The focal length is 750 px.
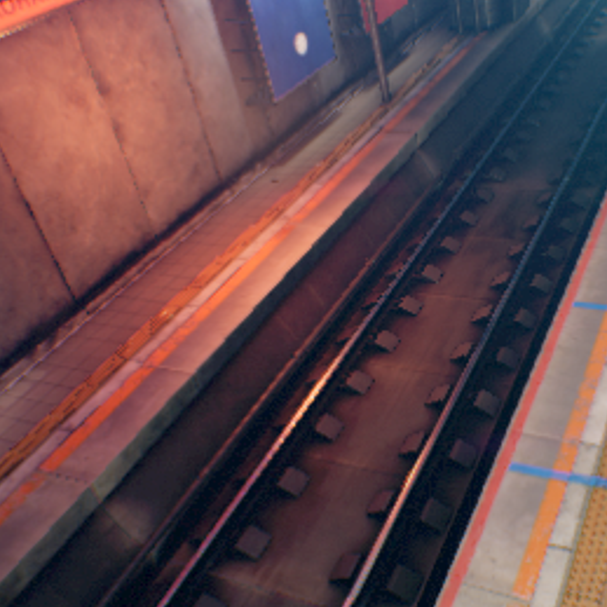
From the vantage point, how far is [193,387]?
10708mm

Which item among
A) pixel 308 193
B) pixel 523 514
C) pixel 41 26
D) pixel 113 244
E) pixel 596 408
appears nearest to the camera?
pixel 523 514

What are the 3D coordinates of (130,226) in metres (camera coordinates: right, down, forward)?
(-2.79, -1.31, 13.26)

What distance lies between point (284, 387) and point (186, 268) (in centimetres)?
282

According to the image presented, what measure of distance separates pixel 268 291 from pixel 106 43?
466cm

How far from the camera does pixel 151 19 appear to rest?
43.1 ft

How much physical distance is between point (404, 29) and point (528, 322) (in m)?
12.5

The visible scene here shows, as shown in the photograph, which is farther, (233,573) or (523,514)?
(233,573)

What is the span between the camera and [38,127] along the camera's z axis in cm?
1160

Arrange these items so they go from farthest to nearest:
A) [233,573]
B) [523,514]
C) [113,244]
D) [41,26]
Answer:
1. [113,244]
2. [41,26]
3. [233,573]
4. [523,514]

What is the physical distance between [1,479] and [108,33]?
690 centimetres

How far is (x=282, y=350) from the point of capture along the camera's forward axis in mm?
12136

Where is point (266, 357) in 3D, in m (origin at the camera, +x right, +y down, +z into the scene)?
(-0.49, 0.83, 11.89)

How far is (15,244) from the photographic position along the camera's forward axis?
11491 millimetres

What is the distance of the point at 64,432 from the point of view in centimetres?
1029

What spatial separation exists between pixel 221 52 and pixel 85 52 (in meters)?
3.25

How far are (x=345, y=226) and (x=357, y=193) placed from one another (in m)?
0.80

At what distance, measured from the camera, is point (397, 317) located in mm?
12700

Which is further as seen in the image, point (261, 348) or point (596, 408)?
point (261, 348)

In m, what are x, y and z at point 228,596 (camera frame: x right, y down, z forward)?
(-0.80, 3.40, 9.01)

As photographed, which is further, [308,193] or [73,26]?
[308,193]

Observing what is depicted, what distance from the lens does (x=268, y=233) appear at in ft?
44.6

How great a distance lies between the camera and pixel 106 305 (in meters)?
12.8
